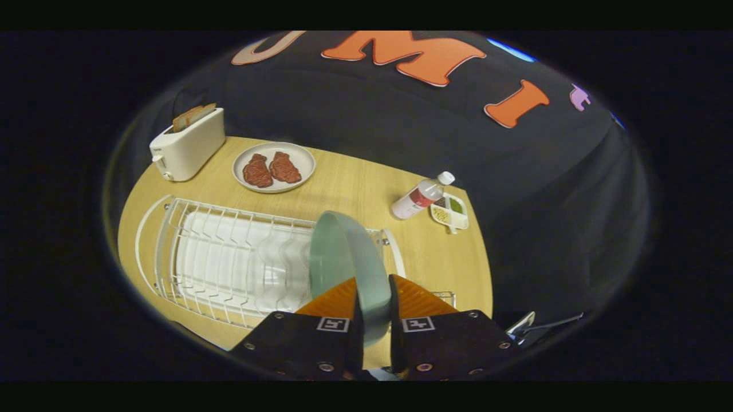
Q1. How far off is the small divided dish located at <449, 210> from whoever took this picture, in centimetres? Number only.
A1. 53.0

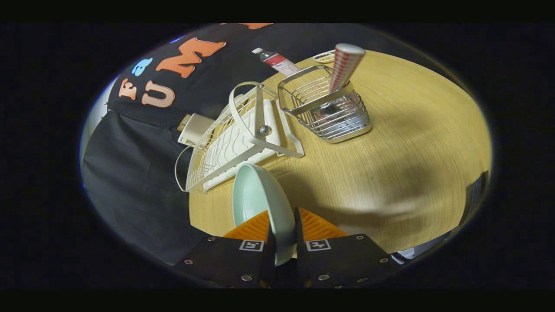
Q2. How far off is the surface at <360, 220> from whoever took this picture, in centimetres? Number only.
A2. 13.4

